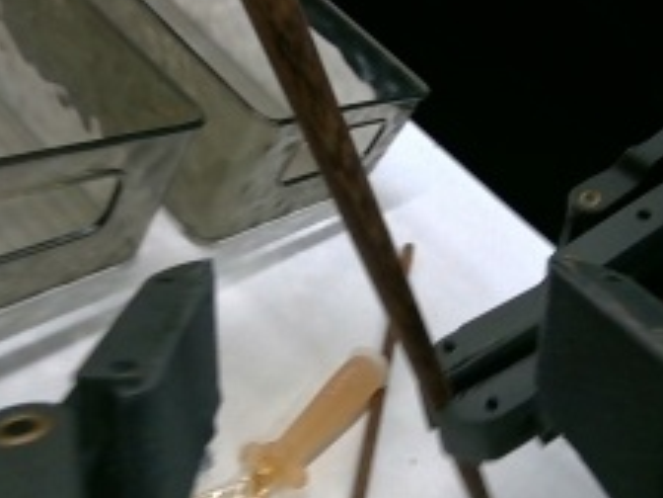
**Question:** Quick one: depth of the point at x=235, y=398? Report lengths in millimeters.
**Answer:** 254 millimeters

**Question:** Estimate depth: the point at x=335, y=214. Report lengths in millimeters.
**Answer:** 383 millimeters

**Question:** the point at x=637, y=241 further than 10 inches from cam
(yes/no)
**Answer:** No

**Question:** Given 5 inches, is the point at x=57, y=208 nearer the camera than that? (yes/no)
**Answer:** No

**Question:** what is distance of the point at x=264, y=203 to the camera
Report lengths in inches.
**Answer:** 12.5 inches

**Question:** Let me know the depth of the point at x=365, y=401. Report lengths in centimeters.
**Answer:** 28.4 centimeters

